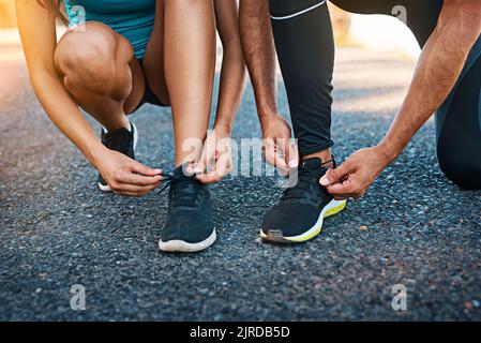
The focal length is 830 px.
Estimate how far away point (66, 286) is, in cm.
132.5
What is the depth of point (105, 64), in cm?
152.8
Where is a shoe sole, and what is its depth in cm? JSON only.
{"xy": [309, 233], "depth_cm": 143.4}
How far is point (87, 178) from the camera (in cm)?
186.5
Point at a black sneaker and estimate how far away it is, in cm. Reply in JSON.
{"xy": [188, 215], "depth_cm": 142.9}
